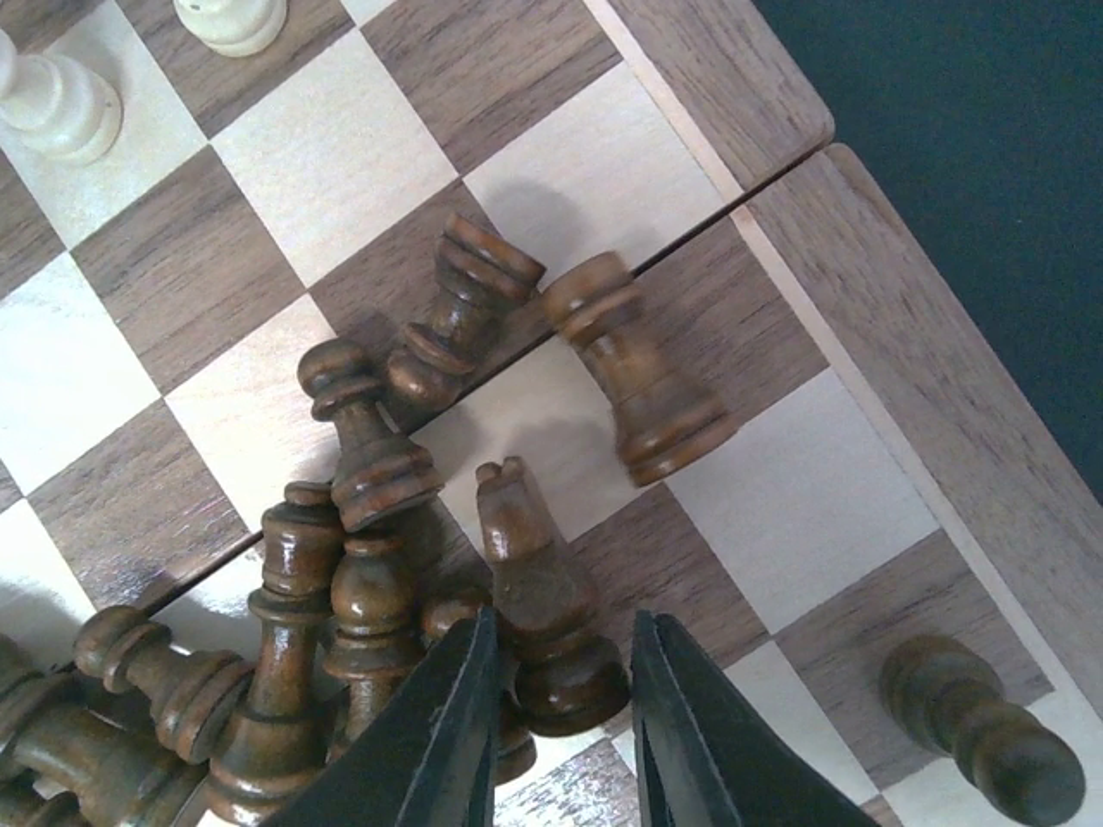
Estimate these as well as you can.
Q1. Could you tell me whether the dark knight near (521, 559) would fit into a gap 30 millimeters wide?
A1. Yes

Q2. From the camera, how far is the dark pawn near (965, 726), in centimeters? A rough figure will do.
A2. I'd estimate 8 centimeters.

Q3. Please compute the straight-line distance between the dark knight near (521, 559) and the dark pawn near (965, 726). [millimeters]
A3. Roughly 60 millimeters.

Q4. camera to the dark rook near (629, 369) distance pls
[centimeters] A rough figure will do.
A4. 9 centimeters, roughly.

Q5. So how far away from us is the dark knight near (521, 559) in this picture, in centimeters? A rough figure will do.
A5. About 9 centimeters.

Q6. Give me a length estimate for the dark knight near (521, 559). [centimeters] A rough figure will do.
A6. My estimate is 4 centimeters.

